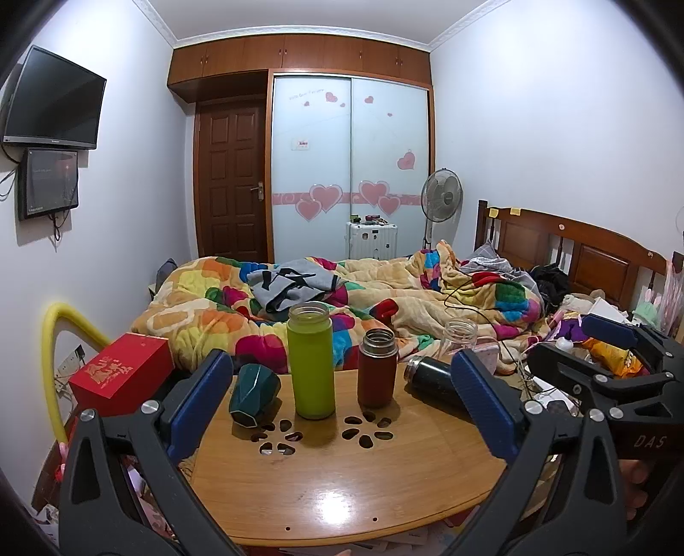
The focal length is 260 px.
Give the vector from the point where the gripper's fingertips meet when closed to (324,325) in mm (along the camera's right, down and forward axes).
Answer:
(-23, 28, 203)

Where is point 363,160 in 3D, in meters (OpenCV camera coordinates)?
(0.194, -1.053, 2.220)

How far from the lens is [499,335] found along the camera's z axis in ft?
2.595

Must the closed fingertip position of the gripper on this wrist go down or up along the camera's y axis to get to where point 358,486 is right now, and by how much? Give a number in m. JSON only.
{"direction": "down", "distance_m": 0.227}

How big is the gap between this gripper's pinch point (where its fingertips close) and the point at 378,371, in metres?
0.266

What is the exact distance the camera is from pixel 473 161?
1739 millimetres

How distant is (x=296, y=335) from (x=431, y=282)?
90.9 centimetres

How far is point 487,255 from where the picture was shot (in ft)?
5.131

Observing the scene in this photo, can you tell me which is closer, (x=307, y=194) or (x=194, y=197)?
(x=307, y=194)

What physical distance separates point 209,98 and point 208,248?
69.46 inches

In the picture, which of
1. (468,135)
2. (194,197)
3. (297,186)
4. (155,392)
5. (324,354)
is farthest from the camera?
(194,197)

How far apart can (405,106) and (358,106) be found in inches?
18.35

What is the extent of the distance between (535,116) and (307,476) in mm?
1869

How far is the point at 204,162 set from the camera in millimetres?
2457

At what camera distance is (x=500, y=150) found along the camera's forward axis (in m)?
1.418

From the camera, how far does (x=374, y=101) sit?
6.706ft

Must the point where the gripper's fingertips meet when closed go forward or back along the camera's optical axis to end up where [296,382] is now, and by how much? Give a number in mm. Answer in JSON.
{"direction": "forward", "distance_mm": 226}

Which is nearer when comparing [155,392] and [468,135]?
[155,392]

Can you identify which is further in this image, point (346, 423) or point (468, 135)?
point (468, 135)

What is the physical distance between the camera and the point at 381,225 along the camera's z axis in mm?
1990

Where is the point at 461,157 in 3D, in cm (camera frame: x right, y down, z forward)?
(100.5, -100.3, 189.0)

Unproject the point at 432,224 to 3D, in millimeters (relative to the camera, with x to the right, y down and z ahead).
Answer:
(878, -502, 2423)

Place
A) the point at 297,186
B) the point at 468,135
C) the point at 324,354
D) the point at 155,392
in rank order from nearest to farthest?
the point at 324,354, the point at 155,392, the point at 468,135, the point at 297,186

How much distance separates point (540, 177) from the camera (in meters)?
1.126

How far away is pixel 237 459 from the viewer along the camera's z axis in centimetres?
27.7

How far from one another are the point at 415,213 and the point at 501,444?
2.566m

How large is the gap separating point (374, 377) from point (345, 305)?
1.936ft
